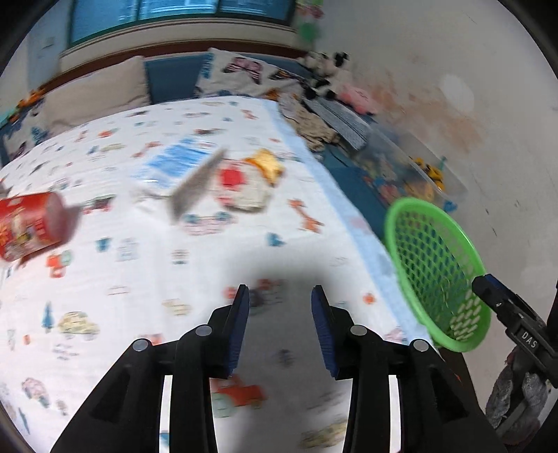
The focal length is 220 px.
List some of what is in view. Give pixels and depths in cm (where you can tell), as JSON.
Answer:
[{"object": "orange wrapper", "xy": [265, 167]}, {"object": "crumpled white wrapper", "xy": [244, 191], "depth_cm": 20.1}, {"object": "blue-and-white flat wrapper", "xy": [181, 160], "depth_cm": 20.2}, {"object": "green basket", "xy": [436, 265], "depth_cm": 37.0}, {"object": "red can", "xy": [31, 222]}]

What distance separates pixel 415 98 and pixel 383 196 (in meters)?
0.566

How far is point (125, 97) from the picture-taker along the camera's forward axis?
0.653 meters

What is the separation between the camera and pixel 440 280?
366 mm

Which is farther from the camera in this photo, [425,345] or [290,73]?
[290,73]

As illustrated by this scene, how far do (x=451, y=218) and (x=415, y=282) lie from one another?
17.5 centimetres

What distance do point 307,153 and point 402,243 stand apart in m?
0.268

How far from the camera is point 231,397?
0.123 metres

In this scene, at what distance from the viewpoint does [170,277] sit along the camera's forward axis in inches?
6.66

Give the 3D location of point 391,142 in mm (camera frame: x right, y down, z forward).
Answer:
(414, -346, 653)

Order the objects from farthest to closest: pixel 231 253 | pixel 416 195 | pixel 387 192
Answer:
1. pixel 387 192
2. pixel 416 195
3. pixel 231 253

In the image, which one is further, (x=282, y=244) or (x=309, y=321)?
(x=282, y=244)

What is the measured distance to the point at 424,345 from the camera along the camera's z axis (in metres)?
0.061

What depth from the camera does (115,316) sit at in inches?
5.26

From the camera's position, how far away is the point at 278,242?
216mm

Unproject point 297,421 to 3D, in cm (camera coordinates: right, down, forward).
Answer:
(1.5, 14.1, 11.9)

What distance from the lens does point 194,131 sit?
316 millimetres

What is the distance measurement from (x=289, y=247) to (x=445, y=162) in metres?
0.943
